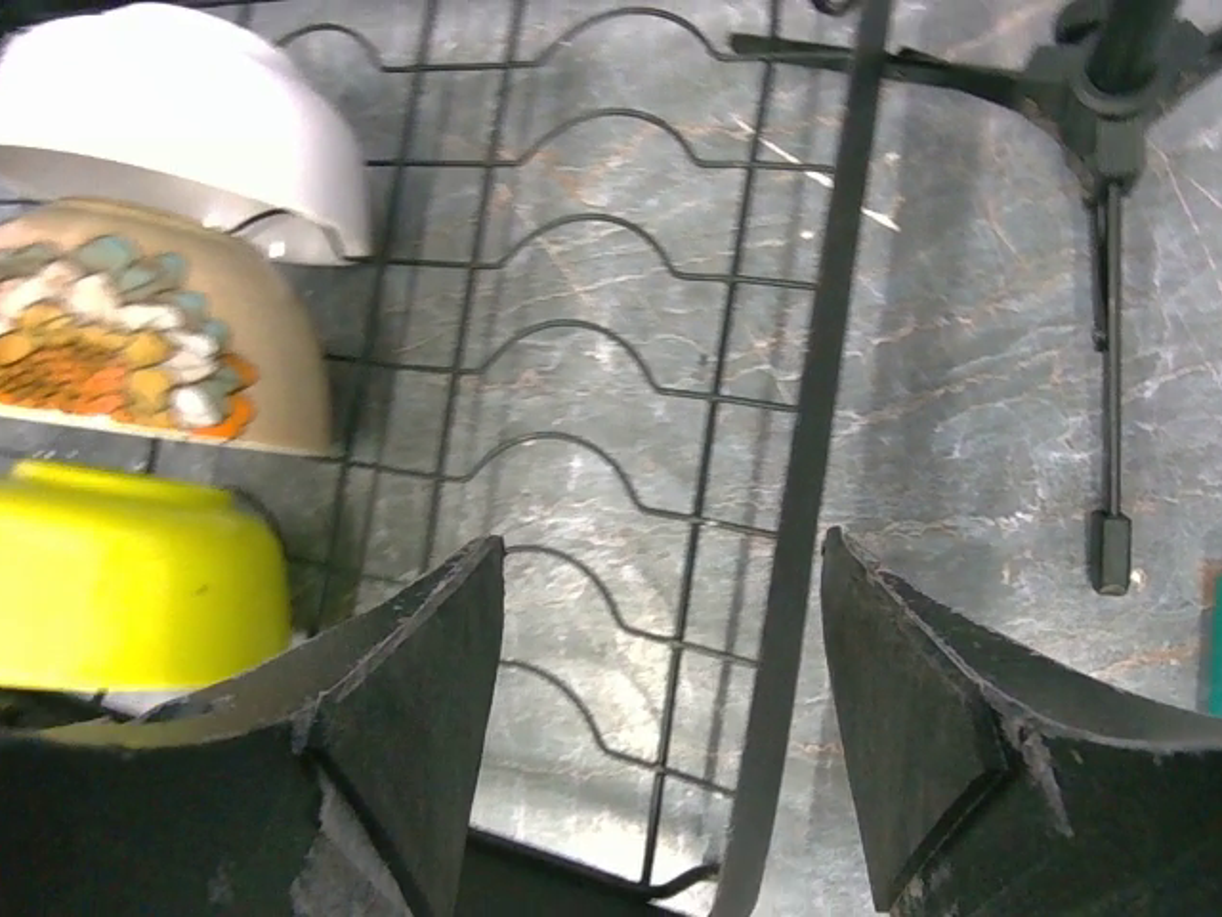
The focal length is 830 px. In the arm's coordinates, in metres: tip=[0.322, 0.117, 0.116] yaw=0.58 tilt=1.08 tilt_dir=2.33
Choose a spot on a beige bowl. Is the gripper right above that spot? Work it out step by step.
Beige bowl: pixel (109, 319)
Where the gripper would land: (779, 572)
Error right in the picture ≈ -0.149 m
Error up in the picture ≈ 0.062 m
Picture right, in the arm's axes = (cos(yaw), sin(yaw)) = (cos(0.58), sin(0.58)) = (0.836, 0.548)
Picture up, in the arm's axes = (-sin(yaw), cos(yaw)) = (-0.548, 0.836)
Move = error right · picture right + error up · picture up = -0.149 · (0.836, 0.548) + 0.062 · (-0.548, 0.836) = (-0.159, -0.030) m
Target = tip + move = (0.322, 0.117) + (-0.159, -0.030) = (0.163, 0.087) m
Length of the move = √((-0.159)² + (-0.030)²) = 0.162 m
Lined up (within 0.02 m)? 0.162 ≥ 0.02, so no
